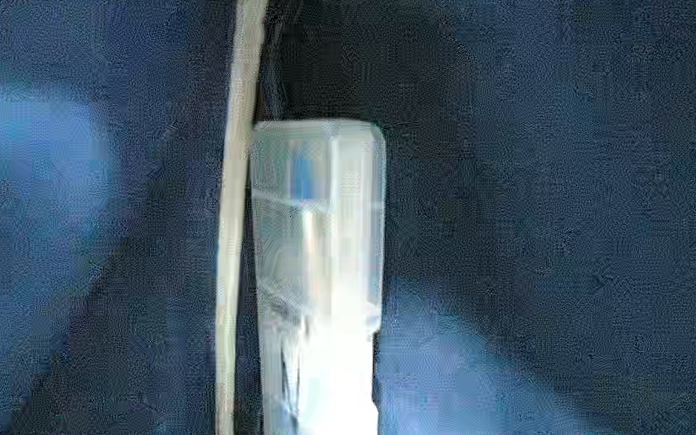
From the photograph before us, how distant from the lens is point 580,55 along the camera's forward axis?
0.08m

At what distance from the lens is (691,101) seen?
0.07m

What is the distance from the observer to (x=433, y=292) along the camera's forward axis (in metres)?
0.10

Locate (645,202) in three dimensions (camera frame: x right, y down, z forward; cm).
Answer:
(5.4, -0.2, 7.3)

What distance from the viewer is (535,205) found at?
0.281 feet

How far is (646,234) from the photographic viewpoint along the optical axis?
0.239 ft

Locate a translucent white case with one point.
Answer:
(320, 329)

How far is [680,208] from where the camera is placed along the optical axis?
70mm

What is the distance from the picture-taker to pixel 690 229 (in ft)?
0.23

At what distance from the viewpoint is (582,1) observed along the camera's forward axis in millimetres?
75
